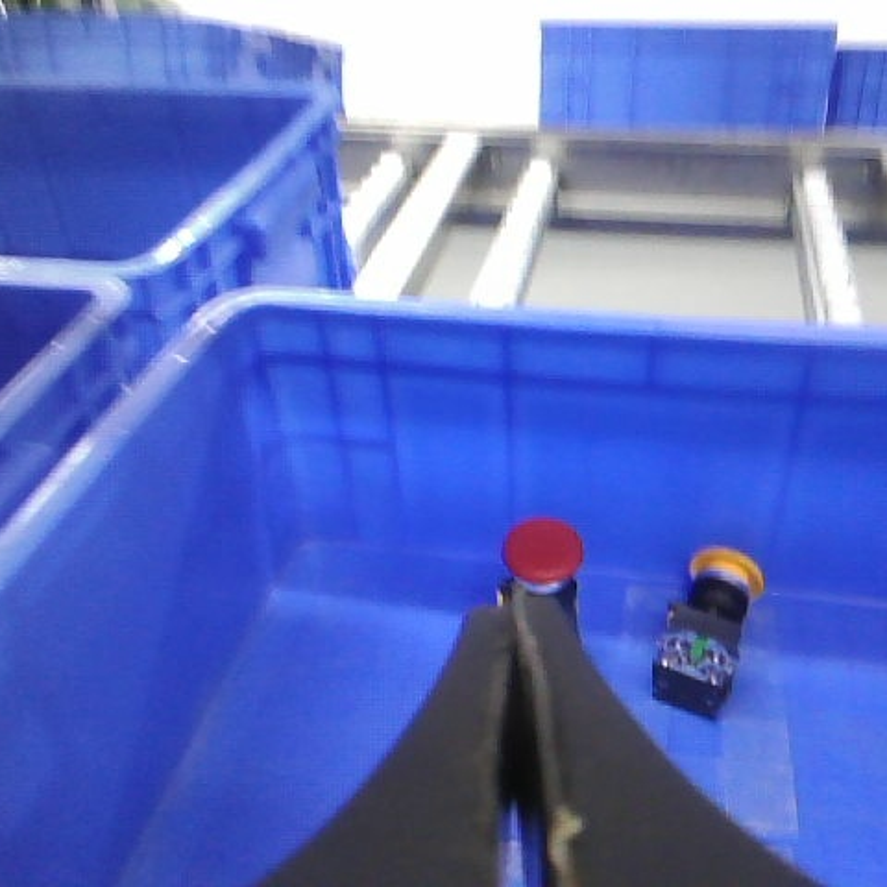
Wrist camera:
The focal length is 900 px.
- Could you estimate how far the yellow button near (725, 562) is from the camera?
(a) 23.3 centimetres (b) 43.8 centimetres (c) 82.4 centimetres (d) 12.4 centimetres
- (b) 43.8 centimetres
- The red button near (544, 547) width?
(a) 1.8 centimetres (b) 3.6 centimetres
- (b) 3.6 centimetres
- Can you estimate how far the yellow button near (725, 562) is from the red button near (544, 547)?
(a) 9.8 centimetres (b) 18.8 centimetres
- (a) 9.8 centimetres
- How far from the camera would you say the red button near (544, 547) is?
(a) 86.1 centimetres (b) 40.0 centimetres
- (b) 40.0 centimetres
